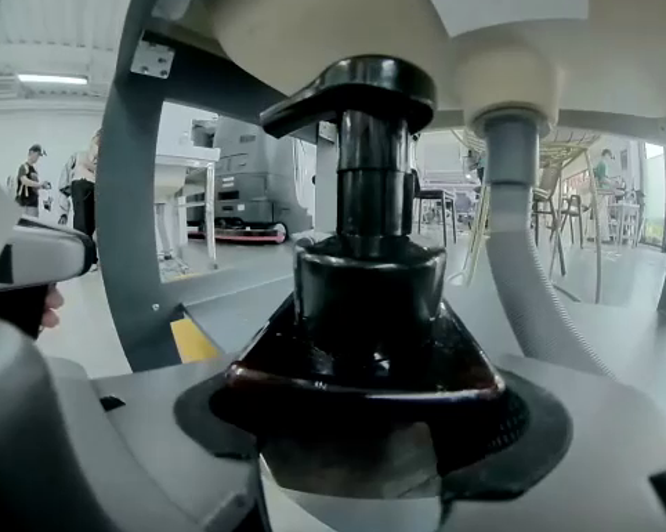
Operator: I'd like the distance from the camera to the spot at pixel (274, 159). Give it in metres. Round it.
Robot: 1.3
Operator: For the spot at pixel (217, 220) and the dark pump bottle seen at (362, 296), which is farther from the camera?
Robot: spot at pixel (217, 220)
Operator: Quick one: depth of the spot at pixel (268, 183)? Give it in metres. Round it.
Robot: 1.2
